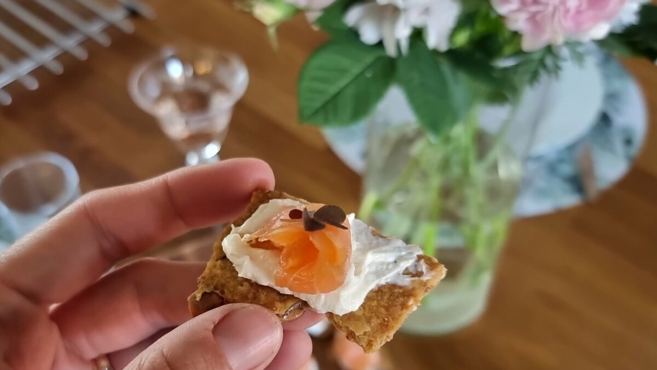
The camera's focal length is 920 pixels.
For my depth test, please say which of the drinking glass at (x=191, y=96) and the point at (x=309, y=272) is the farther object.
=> The drinking glass at (x=191, y=96)
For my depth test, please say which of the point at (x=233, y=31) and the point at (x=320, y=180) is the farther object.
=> The point at (x=233, y=31)
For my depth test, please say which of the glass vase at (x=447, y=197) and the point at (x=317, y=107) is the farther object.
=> The glass vase at (x=447, y=197)
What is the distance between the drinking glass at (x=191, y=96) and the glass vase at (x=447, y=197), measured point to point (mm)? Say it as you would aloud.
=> Two hundred thirty-six millimetres
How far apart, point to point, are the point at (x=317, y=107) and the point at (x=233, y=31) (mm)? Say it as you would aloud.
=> Three hundred fifty-two millimetres
